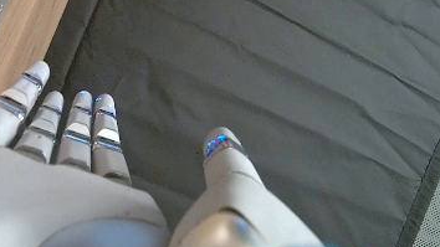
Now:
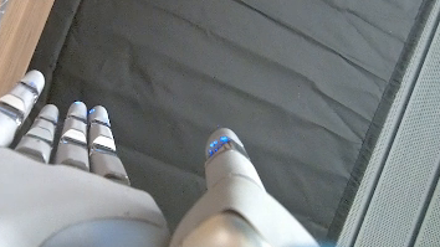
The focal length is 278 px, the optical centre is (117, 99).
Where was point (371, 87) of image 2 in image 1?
[431, 114]
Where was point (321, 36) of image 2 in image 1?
[371, 54]
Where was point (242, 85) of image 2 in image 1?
[279, 109]
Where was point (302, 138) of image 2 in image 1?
[349, 172]
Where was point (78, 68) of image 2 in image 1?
[90, 87]
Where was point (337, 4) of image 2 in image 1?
[390, 17]
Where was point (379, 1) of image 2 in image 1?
out of view
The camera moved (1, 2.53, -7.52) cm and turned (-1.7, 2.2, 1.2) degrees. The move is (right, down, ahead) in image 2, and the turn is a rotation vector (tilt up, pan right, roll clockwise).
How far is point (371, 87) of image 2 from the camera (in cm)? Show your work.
In image 1: (431, 114)
Lens distortion: small
Without the rotation = (431, 114) rotated by (1.7, -2.2, -1.2) degrees = (408, 99)
Shift in x = 408 - 371 = 37 px
Pixels from centre = 408 - 117 = 291 px
Depth = (focal length · move right - pixels from centre · move ahead) / shift = (278 · 1 - 291 · (-7.52)) / 37 = (278 - (-2188.32)) / 37 = 2466.32 / 37 = 66.7 cm
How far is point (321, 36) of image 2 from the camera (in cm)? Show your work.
In image 1: (371, 54)
Lens distortion: small, but non-square pixels can throw off triangulation
Depth by eye ≈ 65.1 cm
